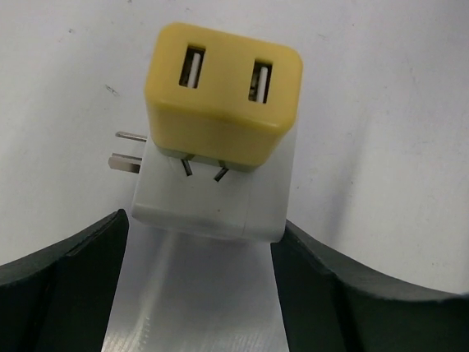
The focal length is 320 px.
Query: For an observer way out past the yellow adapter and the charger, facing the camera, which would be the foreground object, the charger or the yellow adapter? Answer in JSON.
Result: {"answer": "the charger"}
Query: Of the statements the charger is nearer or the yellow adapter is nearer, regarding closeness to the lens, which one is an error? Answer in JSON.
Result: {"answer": "the charger is nearer"}
